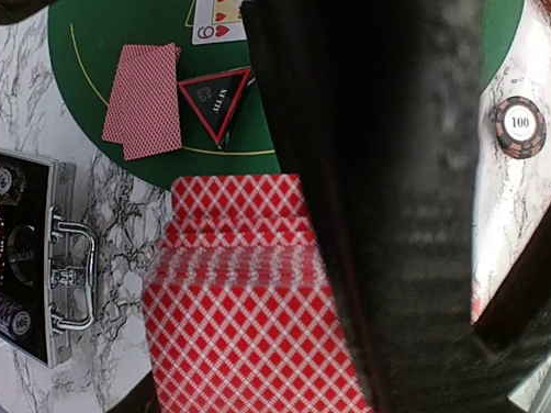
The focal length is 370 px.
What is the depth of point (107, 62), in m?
0.297
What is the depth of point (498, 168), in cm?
24.9
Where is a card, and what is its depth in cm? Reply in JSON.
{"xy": [218, 23], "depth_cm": 28.2}
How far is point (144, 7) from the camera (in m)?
0.294
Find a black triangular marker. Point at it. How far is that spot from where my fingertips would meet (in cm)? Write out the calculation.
Where the fingertips would meet: pixel (313, 358), depth: about 9.3 cm
Black triangular marker: pixel (213, 97), depth: about 26.9 cm
Forward = object depth - fingertip depth = 26.9 - 9.3 = 17.6 cm
Right of the fingertips: about -7.3 cm
Down from the fingertips: about -10.4 cm
Total distance = sqrt(forward^2 + right^2 + down^2) = sqrt(17.6^2 + (-7.3)^2 + (-10.4)^2) = 21.7 cm
